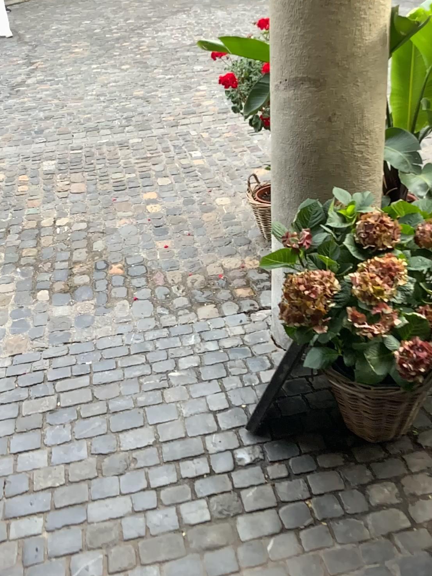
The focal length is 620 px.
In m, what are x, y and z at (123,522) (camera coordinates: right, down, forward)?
(-0.26, 0.66, 1.79)

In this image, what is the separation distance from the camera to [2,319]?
112 inches

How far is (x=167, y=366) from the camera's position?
7.94ft

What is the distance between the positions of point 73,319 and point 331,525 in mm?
1505

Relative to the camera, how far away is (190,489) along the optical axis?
1876mm

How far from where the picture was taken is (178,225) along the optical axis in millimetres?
3523

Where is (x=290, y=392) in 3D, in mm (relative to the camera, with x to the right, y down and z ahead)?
(261, 366, 2188)

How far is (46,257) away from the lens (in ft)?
10.9

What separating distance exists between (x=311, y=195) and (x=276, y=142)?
8.5 inches

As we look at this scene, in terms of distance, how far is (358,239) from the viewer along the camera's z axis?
5.41 ft

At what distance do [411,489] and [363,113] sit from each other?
1.15m

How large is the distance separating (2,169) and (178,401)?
300cm

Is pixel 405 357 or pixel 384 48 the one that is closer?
pixel 405 357

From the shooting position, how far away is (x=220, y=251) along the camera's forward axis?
3.22 metres

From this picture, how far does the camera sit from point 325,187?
79.7 inches

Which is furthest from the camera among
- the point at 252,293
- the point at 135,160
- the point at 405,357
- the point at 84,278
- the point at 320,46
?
the point at 135,160

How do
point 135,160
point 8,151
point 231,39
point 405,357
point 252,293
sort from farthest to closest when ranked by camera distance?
point 8,151, point 135,160, point 252,293, point 231,39, point 405,357

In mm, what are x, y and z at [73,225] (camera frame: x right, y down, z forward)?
(-827, -364, 3637)

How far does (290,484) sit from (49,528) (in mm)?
700

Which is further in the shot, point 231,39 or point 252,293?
point 252,293

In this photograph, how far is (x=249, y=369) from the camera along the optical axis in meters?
2.37

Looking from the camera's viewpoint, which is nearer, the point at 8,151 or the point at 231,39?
the point at 231,39

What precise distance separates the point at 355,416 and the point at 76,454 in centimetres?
90
